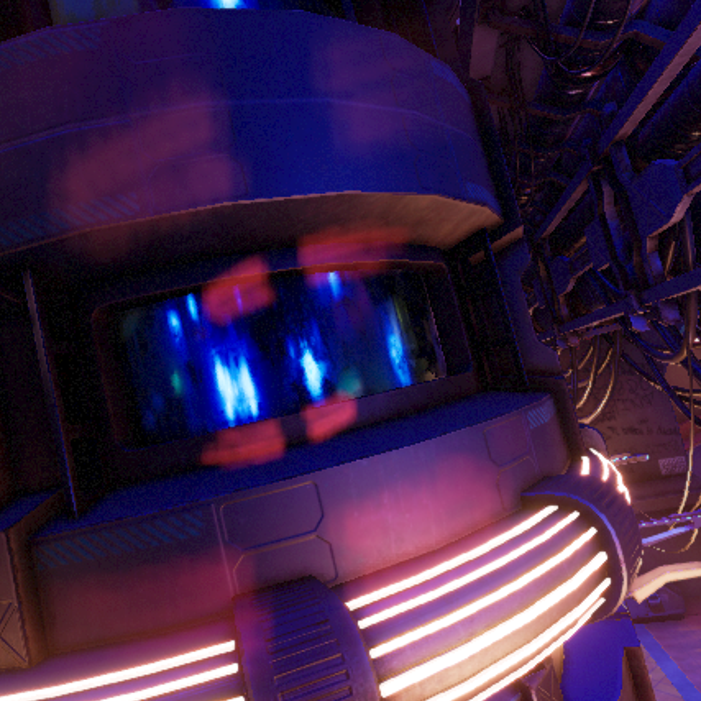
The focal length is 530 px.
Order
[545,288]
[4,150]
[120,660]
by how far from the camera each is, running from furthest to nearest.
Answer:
1. [545,288]
2. [4,150]
3. [120,660]

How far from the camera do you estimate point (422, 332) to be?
4819 mm

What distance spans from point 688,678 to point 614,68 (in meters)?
17.3

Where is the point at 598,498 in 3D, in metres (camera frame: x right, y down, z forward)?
(1.62, 0.99, 3.69)

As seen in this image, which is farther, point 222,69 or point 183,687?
point 222,69

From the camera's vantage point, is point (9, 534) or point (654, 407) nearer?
point (9, 534)

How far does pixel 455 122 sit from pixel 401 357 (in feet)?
6.66

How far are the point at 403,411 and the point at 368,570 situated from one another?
1.32 metres

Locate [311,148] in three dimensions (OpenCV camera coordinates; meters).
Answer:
(-0.27, -1.31, 3.45)

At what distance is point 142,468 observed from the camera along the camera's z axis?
3.37 m

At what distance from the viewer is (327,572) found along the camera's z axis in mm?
2998

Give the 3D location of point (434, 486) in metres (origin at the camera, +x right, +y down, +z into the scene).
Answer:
(0.51, 0.87, 3.40)

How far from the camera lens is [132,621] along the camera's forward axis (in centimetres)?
277

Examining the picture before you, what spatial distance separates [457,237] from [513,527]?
8.84ft

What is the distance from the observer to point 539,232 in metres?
12.3

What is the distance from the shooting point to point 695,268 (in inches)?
268

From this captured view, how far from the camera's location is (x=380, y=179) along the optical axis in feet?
12.2

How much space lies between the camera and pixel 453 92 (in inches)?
186

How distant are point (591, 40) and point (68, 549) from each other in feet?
26.6

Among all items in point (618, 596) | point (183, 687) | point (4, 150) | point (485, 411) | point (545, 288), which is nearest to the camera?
point (183, 687)

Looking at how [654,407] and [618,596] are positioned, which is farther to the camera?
[654,407]

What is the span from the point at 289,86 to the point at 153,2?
158 cm

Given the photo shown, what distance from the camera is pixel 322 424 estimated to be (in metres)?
3.71
